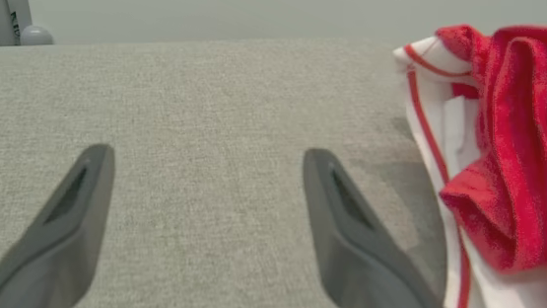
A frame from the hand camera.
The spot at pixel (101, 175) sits 9.4cm from the camera.
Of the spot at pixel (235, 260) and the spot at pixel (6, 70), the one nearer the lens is the spot at pixel (235, 260).
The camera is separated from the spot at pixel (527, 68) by 16.8cm.
